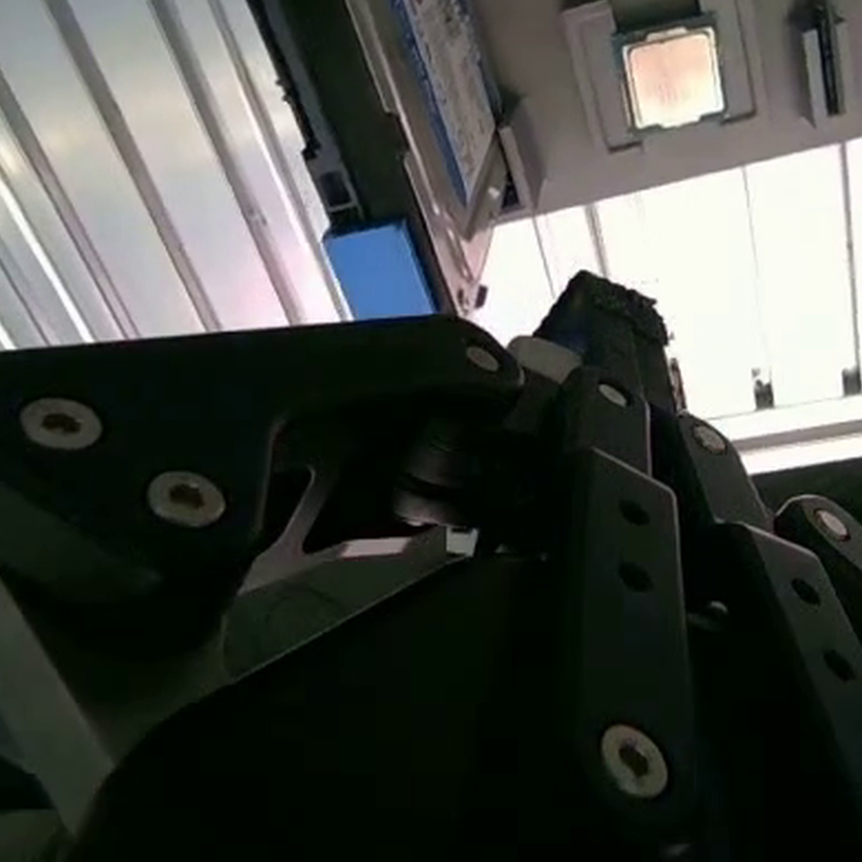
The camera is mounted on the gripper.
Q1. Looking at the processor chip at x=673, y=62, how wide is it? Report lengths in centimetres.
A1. 3.3

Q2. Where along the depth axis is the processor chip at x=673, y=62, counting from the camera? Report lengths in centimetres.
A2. 31.0

